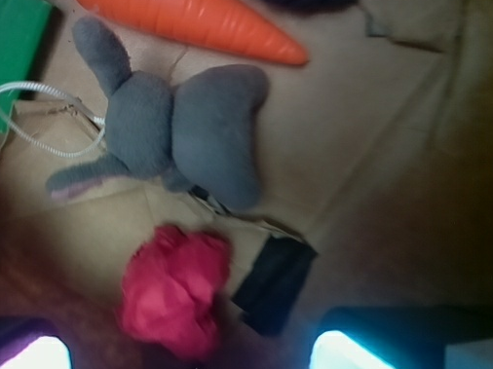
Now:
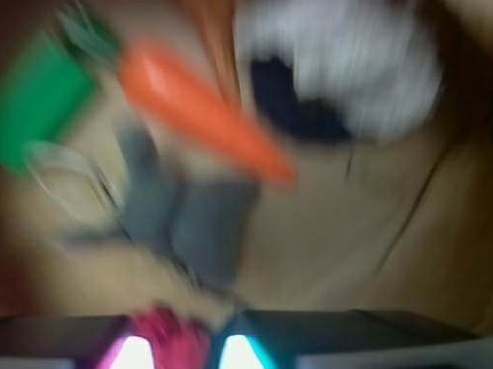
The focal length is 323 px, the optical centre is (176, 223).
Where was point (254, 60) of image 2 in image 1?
out of view
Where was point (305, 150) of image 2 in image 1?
[311, 17]
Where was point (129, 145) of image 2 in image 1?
[91, 51]
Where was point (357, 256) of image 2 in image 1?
[396, 135]
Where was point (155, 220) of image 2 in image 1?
[145, 137]
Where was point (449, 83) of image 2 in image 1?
out of view
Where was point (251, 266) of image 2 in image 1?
[273, 173]
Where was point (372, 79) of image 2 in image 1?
out of view
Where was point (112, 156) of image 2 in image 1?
[90, 83]
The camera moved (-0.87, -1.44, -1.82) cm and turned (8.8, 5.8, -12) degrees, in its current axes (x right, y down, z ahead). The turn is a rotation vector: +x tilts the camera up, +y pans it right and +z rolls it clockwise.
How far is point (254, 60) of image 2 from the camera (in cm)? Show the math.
Same point in image 1: out of view, so can't triangulate
Depth ~ 13.8 cm
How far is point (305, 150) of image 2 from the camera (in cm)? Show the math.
Same point in image 1: (311, 17)
Lens distortion: too large to triangulate
Depth ~ 15.4 cm
